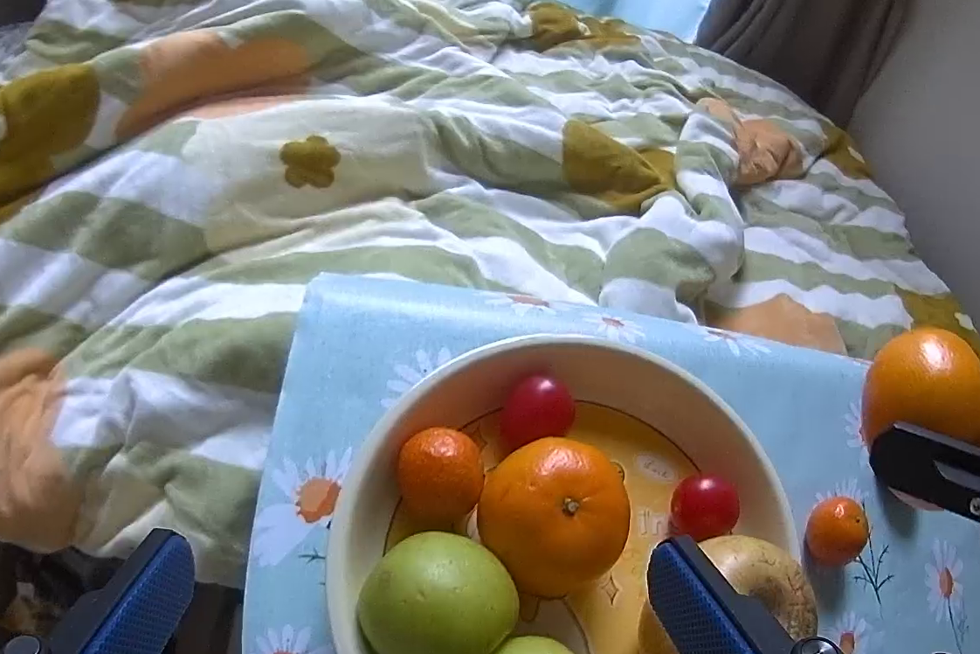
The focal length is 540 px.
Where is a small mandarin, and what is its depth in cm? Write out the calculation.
Location: (438, 478)
Opposite edges: (395, 479), (485, 479)
Size in pixels = 485 − 395 = 90 px
Physical size ≈ 3.3 cm
Distance from the camera = focal length × physical size / size in pixels = 540 × 3.3 / 90 = 19.8 cm
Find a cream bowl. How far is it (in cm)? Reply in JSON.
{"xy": [341, 538], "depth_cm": 18.1}
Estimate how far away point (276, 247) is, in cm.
53.2
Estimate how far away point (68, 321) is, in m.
0.468
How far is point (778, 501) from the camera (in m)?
0.201
